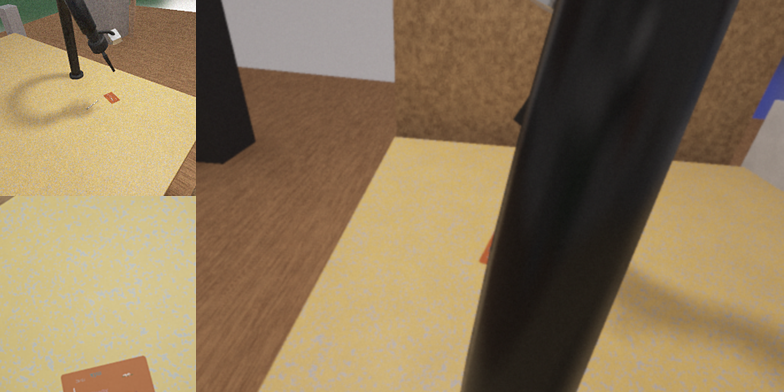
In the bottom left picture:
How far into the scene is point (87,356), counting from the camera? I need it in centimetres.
33.0 cm

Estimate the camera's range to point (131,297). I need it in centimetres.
33.7 cm

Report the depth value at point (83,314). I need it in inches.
13.4 in

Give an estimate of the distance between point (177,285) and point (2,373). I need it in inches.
7.8 in

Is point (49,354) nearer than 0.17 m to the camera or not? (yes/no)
No

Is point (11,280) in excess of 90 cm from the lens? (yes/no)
No

